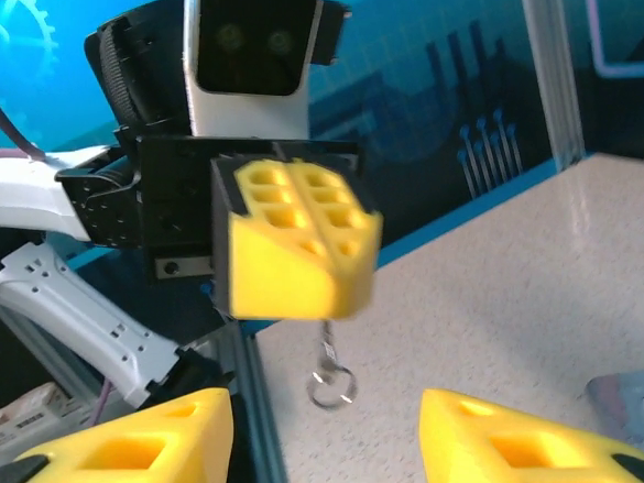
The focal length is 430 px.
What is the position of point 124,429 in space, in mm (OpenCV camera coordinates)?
(-33, 32, 71)

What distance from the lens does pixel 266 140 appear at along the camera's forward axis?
0.578 feet

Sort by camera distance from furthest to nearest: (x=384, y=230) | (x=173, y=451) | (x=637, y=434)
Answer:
(x=384, y=230) → (x=637, y=434) → (x=173, y=451)

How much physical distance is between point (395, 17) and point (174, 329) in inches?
26.33

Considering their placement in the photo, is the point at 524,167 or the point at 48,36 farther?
the point at 524,167

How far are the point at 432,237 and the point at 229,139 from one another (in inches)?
26.89

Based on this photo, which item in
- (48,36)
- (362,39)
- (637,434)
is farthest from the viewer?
(362,39)

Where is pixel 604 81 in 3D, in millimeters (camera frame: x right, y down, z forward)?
(485, -274, 741)

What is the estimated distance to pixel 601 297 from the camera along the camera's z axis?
1.653 feet

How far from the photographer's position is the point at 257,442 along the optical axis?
1.694 feet

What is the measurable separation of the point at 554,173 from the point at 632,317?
17.88 inches

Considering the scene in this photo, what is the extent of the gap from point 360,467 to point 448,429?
0.42m

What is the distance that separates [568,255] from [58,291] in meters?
0.63

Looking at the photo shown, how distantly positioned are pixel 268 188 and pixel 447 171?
745 mm

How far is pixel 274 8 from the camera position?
150 mm

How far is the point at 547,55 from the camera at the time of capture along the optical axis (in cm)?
78.7

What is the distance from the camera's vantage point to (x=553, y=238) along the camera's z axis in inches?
25.19

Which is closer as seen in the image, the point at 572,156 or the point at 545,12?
the point at 545,12

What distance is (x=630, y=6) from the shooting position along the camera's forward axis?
64.6 centimetres

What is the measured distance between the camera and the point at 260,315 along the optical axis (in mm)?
132

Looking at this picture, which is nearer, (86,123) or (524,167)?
(86,123)

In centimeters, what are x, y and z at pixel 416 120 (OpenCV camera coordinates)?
(17.2, -21.9, 78.6)

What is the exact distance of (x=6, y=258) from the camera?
0.41m
